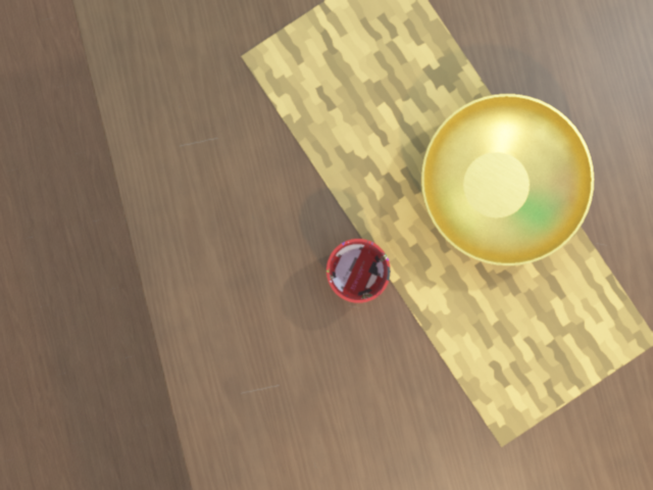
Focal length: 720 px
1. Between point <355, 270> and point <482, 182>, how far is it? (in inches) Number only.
7
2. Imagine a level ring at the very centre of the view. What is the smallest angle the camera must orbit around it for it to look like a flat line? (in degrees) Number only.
88
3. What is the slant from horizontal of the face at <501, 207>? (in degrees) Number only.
0
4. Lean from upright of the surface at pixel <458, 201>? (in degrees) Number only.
64
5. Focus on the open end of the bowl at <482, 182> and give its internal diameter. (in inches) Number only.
7
